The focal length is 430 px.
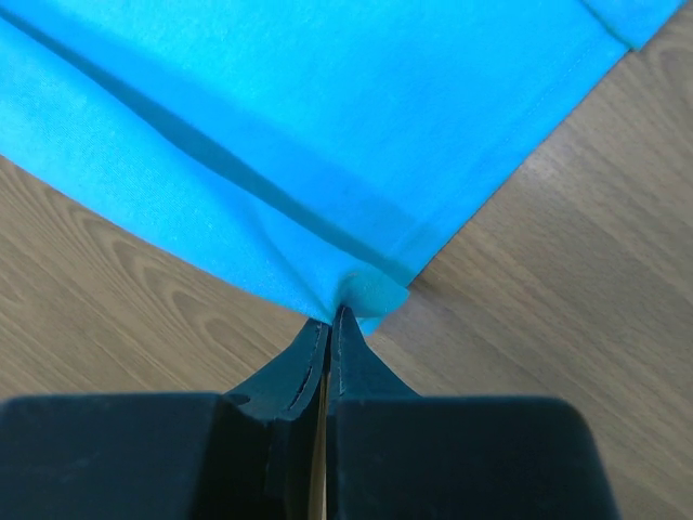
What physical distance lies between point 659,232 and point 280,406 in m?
0.17

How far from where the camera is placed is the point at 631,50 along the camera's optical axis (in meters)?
0.15

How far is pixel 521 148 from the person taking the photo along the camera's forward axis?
0.17 meters

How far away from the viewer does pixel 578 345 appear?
0.19m

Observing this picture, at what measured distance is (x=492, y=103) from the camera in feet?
0.54

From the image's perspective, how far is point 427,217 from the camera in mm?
183

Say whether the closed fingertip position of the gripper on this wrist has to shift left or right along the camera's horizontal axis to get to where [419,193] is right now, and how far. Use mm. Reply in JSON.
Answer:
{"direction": "right", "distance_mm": 35}

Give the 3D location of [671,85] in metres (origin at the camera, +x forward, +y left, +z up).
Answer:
(0.151, -0.115, 0.064)

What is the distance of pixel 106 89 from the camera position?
18.9 centimetres

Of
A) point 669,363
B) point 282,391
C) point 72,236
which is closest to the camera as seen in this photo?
point 282,391

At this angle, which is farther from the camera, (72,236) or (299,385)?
(72,236)

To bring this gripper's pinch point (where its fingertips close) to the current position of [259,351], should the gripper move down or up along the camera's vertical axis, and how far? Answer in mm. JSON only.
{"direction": "down", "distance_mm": 27}

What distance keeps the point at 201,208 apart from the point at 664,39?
0.19 meters

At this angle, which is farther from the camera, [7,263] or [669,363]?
[7,263]

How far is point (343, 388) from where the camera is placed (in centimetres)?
8.0

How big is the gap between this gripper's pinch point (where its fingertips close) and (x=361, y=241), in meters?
0.05

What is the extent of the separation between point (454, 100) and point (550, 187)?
0.170 ft

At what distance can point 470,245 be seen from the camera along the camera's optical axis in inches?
7.23

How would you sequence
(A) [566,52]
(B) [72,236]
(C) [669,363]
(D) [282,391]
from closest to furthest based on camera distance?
(D) [282,391] → (A) [566,52] → (C) [669,363] → (B) [72,236]

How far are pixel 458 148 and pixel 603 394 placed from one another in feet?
0.42

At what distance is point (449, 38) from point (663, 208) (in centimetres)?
10.5

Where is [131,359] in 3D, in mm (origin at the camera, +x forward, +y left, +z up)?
(247, 126, -56)

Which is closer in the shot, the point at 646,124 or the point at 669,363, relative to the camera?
the point at 646,124

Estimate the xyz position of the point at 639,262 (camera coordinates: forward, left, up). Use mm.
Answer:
(171, -117, 0)

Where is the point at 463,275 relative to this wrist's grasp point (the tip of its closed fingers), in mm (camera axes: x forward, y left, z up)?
(39, -56, 14)

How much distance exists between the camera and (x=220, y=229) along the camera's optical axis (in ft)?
0.64

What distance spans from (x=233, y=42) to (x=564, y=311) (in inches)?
7.10
